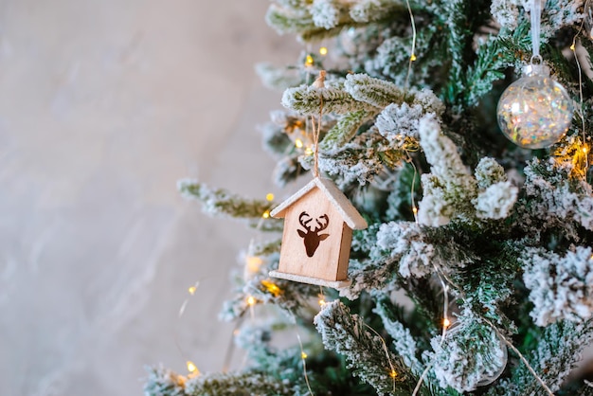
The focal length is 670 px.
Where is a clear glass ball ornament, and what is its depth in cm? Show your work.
Pixel: (534, 109)
Endpoints: (530, 148), (541, 64)
Size in pixels = sqrt((541 - 530)^2 + (148 - 64)^2) = 85 px
Actual size: about 6.9 cm
Depth = focal length * actual size / size in pixels = 670 * 6.9 / 85 = 54.4 cm
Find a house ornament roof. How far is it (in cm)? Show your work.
Pixel: (332, 197)
Endpoints: (291, 196), (366, 221)
Size in pixels = sqrt((366 - 291)^2 + (221 - 196)^2) = 79 px
Actual size: about 7.0 cm
Depth = focal length * actual size / size in pixels = 670 * 7.0 / 79 = 59.4 cm
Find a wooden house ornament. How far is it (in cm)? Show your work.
Pixel: (317, 235)
Endpoints: (312, 283), (323, 179)
Size in pixels = sqrt((323 - 312)^2 + (283 - 179)^2) = 105 px
Actual size: about 9.6 cm
Depth = focal length * actual size / size in pixels = 670 * 9.6 / 105 = 61.3 cm
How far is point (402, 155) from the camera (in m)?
0.604
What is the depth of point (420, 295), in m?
0.670
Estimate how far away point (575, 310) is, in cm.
48.7
